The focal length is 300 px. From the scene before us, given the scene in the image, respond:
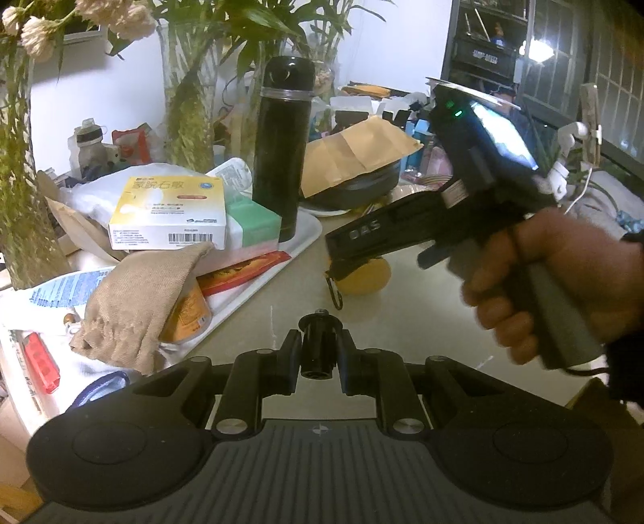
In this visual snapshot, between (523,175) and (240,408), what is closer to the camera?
(240,408)

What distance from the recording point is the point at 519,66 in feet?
2.81

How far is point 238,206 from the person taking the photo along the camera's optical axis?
13.56 inches

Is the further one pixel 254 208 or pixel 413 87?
pixel 413 87

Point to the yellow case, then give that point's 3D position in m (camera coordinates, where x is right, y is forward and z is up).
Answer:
(368,278), at (0.053, 0.318, -0.011)

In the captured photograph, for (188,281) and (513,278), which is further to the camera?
(188,281)

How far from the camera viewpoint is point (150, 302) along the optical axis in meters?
0.19

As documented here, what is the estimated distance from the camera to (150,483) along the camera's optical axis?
0.122 ft

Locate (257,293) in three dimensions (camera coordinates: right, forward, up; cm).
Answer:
(-6.7, 32.0, -2.7)

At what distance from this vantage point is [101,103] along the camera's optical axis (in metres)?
0.56

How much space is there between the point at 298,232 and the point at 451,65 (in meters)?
1.25

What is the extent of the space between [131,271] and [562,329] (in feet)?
1.01

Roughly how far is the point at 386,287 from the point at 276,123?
235 millimetres

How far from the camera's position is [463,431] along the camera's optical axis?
0.175ft

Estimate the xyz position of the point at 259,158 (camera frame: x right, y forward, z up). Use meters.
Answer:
(-0.073, 0.343, 0.134)

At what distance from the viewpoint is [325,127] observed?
626 mm

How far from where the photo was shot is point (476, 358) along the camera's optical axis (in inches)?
10.91

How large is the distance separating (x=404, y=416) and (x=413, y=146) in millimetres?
437
